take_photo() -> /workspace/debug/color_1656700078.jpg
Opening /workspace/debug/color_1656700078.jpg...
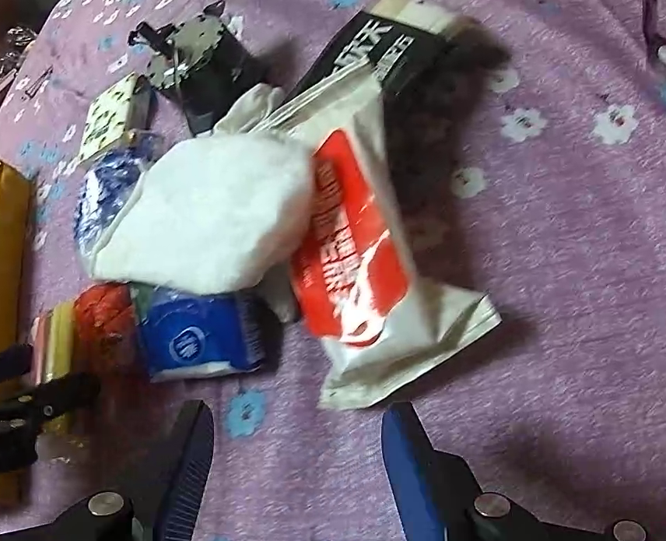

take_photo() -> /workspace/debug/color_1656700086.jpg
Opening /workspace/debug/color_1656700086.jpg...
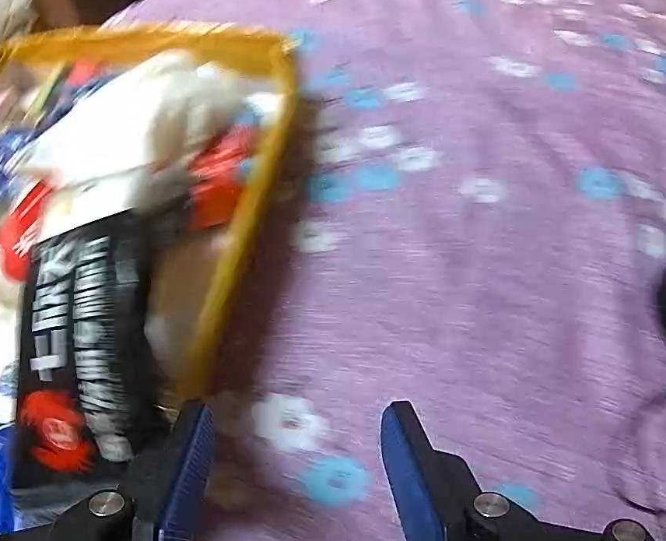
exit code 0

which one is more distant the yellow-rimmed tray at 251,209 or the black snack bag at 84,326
the yellow-rimmed tray
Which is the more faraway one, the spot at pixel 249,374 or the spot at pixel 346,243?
the spot at pixel 346,243
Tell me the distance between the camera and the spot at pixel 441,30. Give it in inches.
12.4 inches
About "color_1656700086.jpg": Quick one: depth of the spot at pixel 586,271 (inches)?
8.3 inches
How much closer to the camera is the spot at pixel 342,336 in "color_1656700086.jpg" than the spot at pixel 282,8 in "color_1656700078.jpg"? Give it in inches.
4.3 inches
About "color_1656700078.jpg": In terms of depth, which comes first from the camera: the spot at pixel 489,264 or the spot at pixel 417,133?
the spot at pixel 489,264
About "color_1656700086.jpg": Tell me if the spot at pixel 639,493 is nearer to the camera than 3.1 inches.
no
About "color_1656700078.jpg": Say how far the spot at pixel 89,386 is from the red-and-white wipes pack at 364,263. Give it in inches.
6.7 inches
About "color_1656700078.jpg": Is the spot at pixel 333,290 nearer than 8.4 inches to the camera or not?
yes
